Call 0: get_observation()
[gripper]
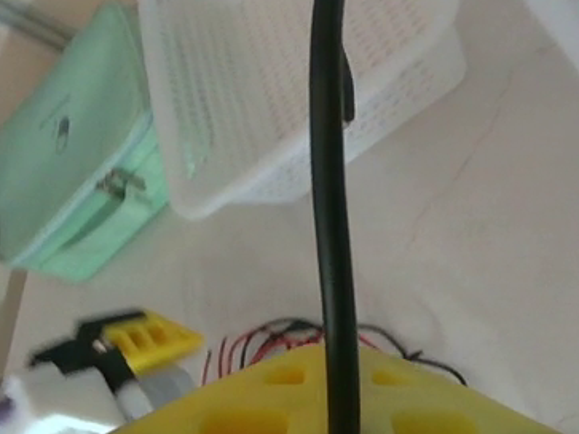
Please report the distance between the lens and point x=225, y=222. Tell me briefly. Measured from the camera, point x=225, y=222 is 59.5 centimetres away.
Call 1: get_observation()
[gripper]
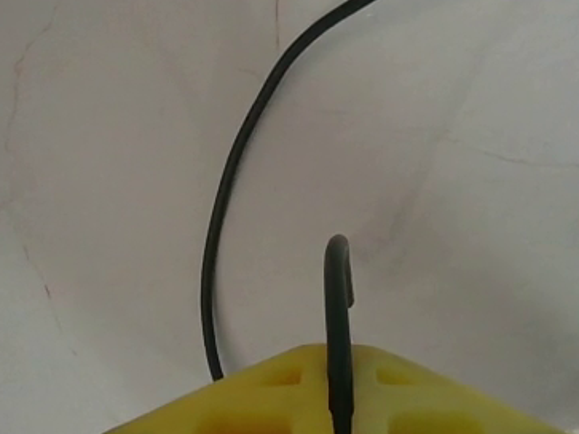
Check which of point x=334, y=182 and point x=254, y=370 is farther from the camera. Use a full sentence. Checking point x=334, y=182 against point x=254, y=370, the farther from the camera turns out to be point x=334, y=182.
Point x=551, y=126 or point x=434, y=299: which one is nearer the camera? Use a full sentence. Between point x=434, y=299 and point x=551, y=126, the nearer to the camera turns out to be point x=551, y=126.
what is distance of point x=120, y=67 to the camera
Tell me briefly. The z-distance from the camera to point x=120, y=67 is 18.8 centimetres.
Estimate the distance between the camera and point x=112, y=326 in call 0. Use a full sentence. Point x=112, y=326 in call 0 has a depth from the camera of 28.8 centimetres.
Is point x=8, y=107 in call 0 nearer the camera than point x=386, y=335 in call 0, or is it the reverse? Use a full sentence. From the camera's viewpoint, the closer of point x=8, y=107 in call 0 and point x=386, y=335 in call 0 is point x=386, y=335 in call 0.
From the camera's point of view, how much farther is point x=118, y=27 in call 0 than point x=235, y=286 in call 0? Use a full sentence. The offset in depth of point x=118, y=27 in call 0 relative to point x=235, y=286 in call 0 is 9.3 centimetres.
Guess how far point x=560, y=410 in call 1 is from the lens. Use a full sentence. The distance from the camera to point x=560, y=410 in call 1 is 13.9 centimetres.
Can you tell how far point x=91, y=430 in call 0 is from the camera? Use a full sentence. The estimated depth of point x=91, y=430 in call 0 from the camera is 23.7 centimetres.
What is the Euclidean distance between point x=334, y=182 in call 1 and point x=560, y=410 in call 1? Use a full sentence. The vector from point x=334, y=182 in call 1 to point x=560, y=410 in call 1 has a length of 7.3 centimetres.
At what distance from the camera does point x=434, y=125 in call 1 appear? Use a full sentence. In camera coordinates, point x=434, y=125 in call 1 has a depth of 14.2 centimetres.
